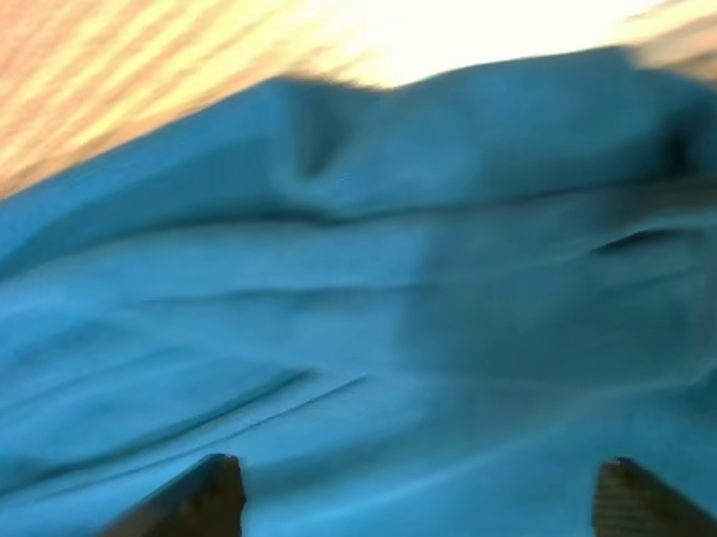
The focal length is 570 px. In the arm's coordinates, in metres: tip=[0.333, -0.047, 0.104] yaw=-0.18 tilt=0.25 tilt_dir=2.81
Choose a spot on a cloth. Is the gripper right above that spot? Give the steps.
Cloth: pixel (428, 290)
Where the gripper would land: (492, 278)
Error right in the image ≈ -0.019 m
Error up in the image ≈ -0.006 m
Image right, in the arm's axes = (cos(yaw), sin(yaw)) = (cos(-0.18), sin(-0.18)) = (0.984, -0.179)
Image up, in the arm's axes = (-sin(yaw), cos(yaw)) = (0.179, 0.984)
Move = error right × image right + error up × image up = -0.019 × (0.984, -0.179) + (-0.006) × (0.179, 0.984) = (-0.020, -0.003) m
Goal = tip + move = (0.333, -0.047) + (-0.020, -0.003) = (0.313, -0.050) m
Length of the move = √((-0.020)² + (-0.003)²) = 0.02022 m
Lined up (within 0.02 m)? 0.02022 ≥ 0.02, so no
